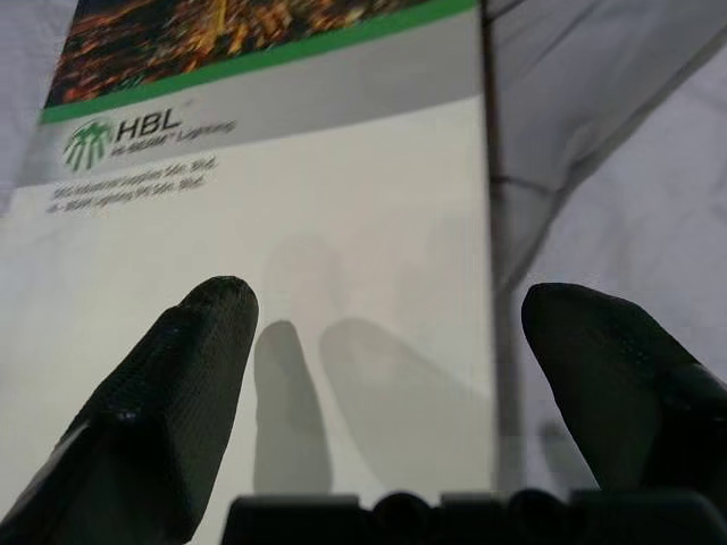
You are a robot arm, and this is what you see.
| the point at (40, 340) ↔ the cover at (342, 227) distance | 4 in. |
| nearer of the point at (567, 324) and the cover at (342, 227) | The point at (567, 324). |
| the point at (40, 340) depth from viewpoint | 6 in. |
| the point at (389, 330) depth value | 5 in. |
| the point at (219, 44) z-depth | 7 in. |
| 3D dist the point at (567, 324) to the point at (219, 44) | 7 in. |
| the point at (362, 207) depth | 5 in. |
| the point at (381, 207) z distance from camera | 5 in. |
